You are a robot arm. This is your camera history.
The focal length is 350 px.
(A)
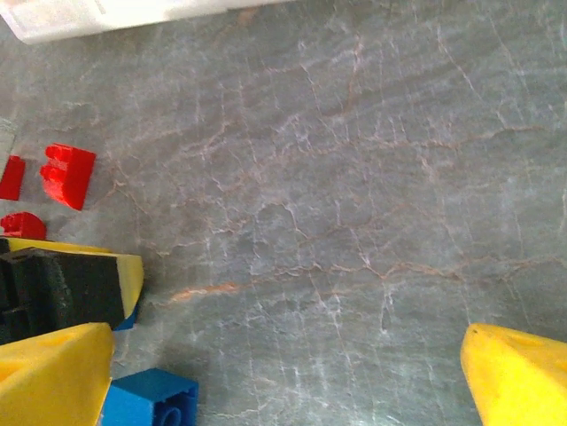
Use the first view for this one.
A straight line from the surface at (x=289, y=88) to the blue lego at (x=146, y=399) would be 17.7 cm long.
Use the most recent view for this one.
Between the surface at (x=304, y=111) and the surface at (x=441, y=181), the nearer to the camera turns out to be the surface at (x=441, y=181).
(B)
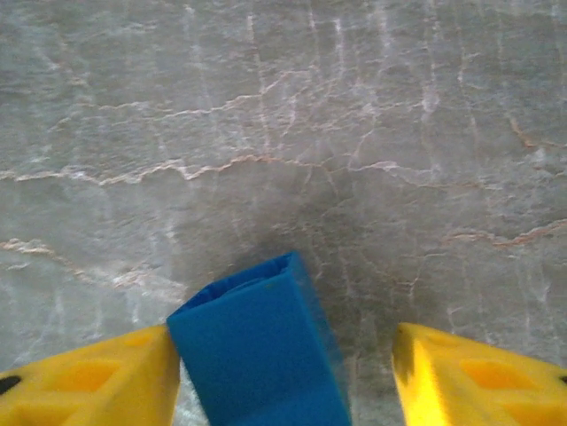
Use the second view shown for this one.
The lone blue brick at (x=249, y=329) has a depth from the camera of 7.7 cm.
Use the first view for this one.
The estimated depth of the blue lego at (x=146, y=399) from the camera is 17.0 cm.
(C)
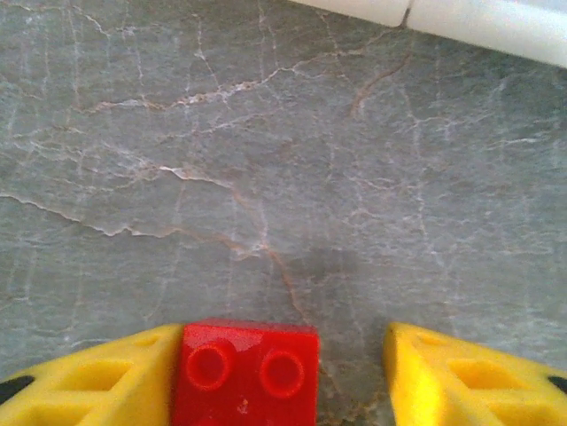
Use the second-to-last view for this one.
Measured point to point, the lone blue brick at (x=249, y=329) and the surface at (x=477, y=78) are 9.5 cm apart.
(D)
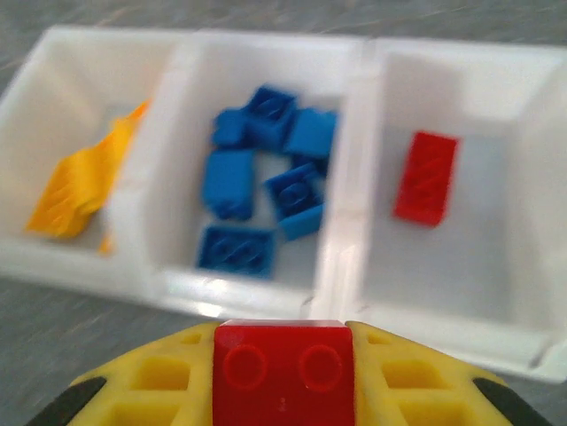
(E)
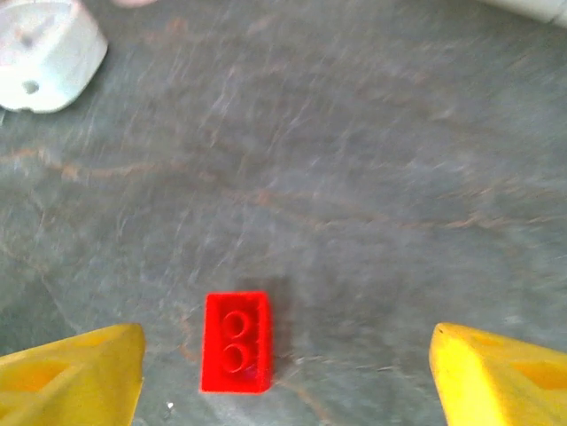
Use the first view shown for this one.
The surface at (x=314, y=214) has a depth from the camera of 17.3 cm.
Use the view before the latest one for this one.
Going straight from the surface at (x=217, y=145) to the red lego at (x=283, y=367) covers 21.5 cm.
